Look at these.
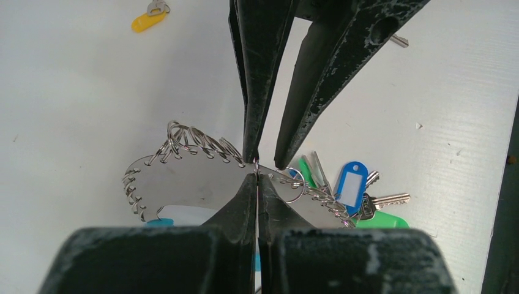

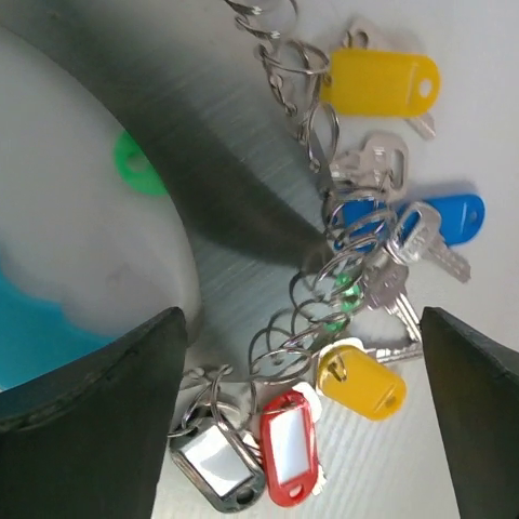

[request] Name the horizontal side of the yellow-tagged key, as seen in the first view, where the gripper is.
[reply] right
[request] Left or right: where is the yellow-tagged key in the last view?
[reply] right
